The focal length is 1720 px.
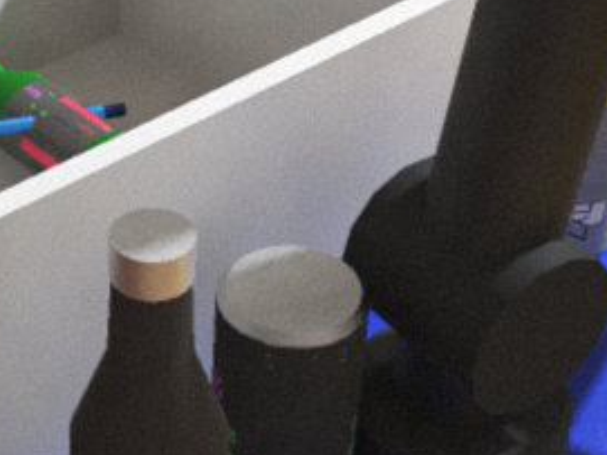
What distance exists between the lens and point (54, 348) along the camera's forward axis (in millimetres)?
753

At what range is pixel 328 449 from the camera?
29.87 inches

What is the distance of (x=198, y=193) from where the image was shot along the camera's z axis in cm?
77.4

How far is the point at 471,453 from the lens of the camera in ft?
2.593

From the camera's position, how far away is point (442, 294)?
74.6cm

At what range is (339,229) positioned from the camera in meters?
0.874

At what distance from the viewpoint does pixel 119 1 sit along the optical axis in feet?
3.616
